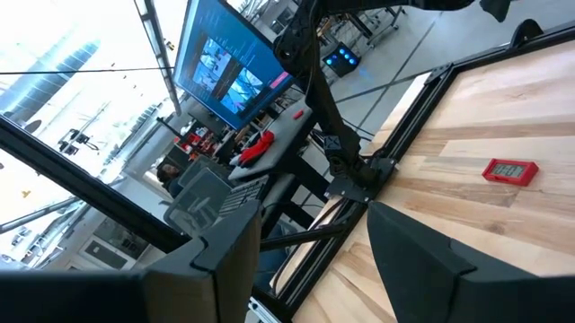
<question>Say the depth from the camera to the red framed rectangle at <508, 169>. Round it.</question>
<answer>Around 17 in.</answer>
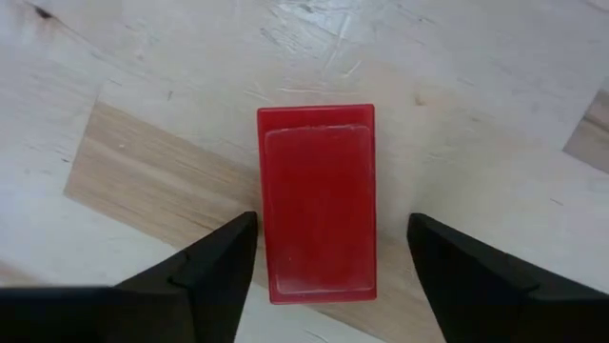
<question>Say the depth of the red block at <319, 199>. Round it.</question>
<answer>Around 3 in.</answer>
